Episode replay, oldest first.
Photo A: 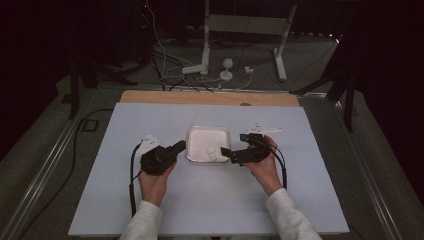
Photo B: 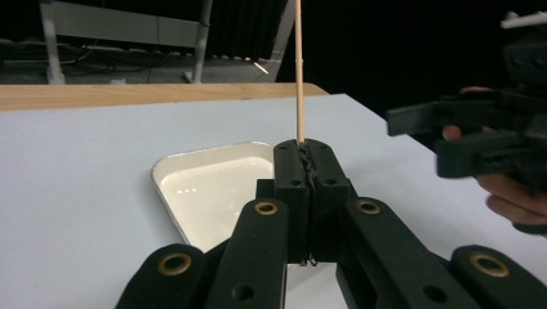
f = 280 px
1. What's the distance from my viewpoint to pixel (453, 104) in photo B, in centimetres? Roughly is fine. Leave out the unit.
23
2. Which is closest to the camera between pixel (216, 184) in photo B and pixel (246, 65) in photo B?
pixel (216, 184) in photo B
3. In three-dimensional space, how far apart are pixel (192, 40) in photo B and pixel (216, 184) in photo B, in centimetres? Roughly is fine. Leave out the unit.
166
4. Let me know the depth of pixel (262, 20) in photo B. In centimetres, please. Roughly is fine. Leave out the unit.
235
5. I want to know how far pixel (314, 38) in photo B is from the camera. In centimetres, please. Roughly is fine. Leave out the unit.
121
